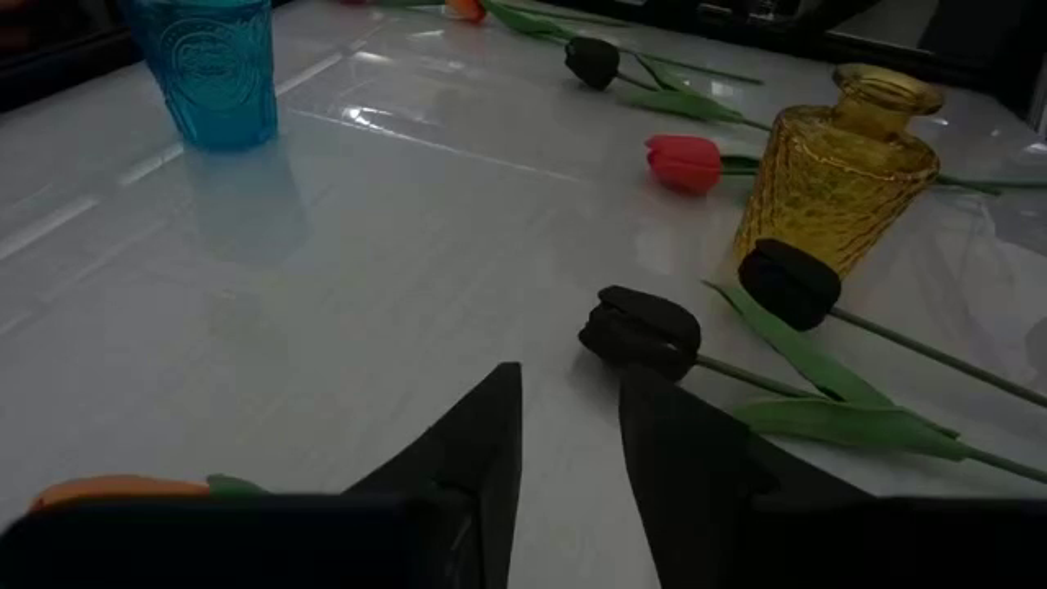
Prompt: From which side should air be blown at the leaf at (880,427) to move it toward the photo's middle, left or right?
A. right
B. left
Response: A

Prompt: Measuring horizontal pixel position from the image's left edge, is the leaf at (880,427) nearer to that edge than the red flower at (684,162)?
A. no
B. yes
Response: A

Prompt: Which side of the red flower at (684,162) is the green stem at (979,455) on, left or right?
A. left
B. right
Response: B

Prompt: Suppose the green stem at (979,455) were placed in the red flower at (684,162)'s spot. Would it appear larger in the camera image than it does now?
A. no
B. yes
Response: A

